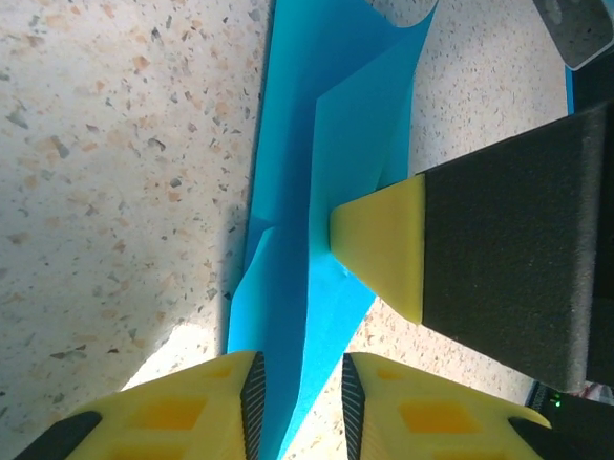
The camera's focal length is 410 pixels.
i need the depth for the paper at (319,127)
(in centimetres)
13.4
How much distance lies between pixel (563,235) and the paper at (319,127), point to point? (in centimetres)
8.0
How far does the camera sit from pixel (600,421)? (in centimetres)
33.9
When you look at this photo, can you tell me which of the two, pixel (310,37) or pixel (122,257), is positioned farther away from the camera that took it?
pixel (310,37)
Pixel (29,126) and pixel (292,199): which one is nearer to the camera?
pixel (29,126)
